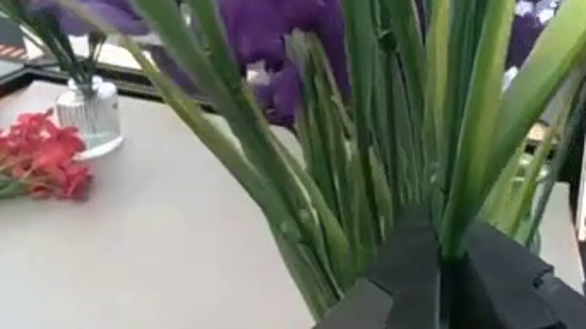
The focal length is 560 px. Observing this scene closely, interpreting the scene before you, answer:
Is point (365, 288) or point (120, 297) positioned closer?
point (365, 288)

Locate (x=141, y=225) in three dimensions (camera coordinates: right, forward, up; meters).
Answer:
(-0.139, 0.552, -0.056)

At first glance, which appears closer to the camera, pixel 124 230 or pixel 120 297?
pixel 120 297

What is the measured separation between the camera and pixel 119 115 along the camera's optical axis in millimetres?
675

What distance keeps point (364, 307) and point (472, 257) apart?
2.1 centimetres

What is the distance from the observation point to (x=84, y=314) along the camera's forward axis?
1.500 ft

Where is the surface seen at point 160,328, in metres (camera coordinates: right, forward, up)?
(-0.097, 0.445, -0.123)

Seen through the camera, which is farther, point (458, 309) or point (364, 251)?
point (364, 251)

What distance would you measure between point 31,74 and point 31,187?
0.284 metres

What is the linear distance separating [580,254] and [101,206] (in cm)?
47.5

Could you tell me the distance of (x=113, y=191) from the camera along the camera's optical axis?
1.963 feet

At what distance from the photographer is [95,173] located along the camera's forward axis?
0.625m

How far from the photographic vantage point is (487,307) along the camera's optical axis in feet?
0.222

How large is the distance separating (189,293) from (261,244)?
83mm

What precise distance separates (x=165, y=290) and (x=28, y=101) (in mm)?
396

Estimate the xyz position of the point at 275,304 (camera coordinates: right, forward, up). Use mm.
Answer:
(-13, 467, -114)

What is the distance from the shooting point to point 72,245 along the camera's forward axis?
526 millimetres

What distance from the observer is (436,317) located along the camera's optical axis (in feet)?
0.206

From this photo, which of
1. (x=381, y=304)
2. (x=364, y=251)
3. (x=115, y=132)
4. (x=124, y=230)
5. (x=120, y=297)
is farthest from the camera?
(x=115, y=132)

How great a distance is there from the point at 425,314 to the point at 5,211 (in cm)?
57.5

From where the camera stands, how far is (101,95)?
64.5cm

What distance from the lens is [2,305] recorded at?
464 millimetres

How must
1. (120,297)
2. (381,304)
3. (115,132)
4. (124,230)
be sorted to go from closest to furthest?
(381,304) → (120,297) → (124,230) → (115,132)
